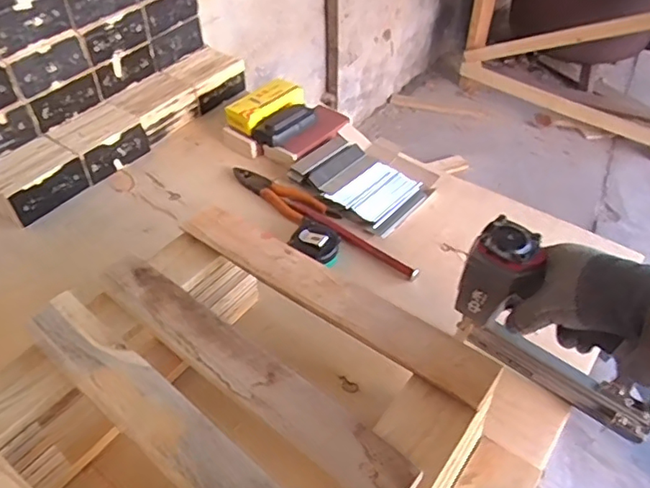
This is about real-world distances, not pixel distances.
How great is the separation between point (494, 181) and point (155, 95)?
48.62 inches

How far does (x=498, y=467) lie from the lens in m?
0.518

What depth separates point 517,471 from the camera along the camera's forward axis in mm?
511

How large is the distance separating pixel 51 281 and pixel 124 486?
31.8 centimetres

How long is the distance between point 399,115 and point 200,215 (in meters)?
1.488

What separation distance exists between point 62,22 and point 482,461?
794mm

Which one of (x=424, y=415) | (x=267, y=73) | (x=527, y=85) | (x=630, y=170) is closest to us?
(x=424, y=415)

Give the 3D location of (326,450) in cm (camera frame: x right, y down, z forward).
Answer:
(0.1, 15.5, 40.8)

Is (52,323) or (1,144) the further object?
(1,144)

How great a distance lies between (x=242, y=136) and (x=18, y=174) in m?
0.328

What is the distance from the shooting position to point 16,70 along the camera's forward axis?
2.518ft

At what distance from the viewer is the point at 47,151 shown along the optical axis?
811 mm

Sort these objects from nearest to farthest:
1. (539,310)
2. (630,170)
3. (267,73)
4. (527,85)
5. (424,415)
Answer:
(424,415) → (539,310) → (267,73) → (630,170) → (527,85)

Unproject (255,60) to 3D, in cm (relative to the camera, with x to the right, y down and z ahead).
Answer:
(-17.9, -47.1, 141.3)

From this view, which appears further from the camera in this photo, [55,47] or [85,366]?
[55,47]

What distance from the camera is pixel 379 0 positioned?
66.25 inches

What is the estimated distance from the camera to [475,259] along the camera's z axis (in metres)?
0.524

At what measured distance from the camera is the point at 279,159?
0.876 metres

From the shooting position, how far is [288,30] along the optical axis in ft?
4.760

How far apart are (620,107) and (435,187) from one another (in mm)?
1487

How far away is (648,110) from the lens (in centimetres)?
196.5

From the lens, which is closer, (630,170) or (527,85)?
(630,170)

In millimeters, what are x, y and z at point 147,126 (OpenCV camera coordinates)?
(-286, -188, 881)
